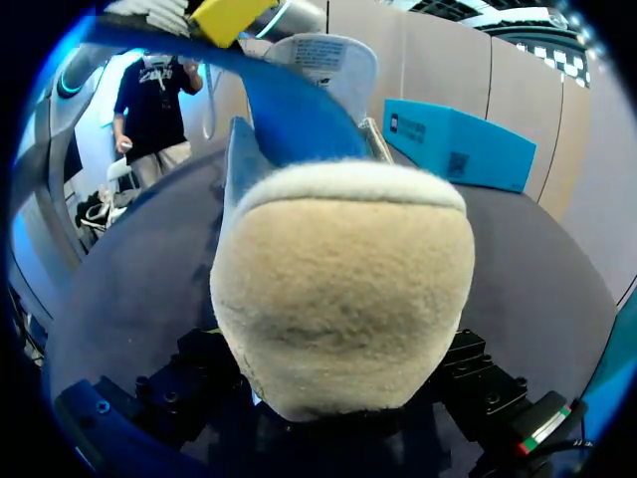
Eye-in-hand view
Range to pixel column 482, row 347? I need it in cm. roughly 6.2 cm
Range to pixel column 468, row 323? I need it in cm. roughly 12.9 cm
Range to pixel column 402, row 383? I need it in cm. roughly 5.3 cm
